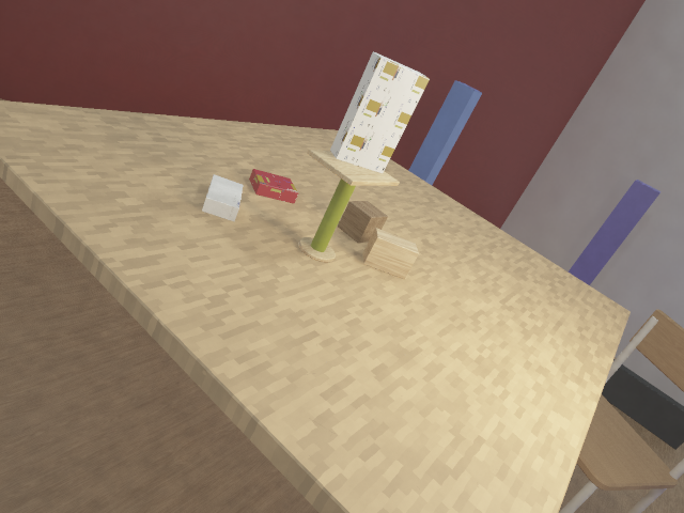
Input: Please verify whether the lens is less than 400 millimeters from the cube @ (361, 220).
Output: Nope.
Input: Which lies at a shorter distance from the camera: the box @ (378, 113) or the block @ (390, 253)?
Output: The box.
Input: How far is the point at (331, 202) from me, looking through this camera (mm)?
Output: 871 millimeters.
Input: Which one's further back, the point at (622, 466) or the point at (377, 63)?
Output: The point at (622, 466).
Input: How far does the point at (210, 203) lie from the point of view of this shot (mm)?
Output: 862 millimeters.
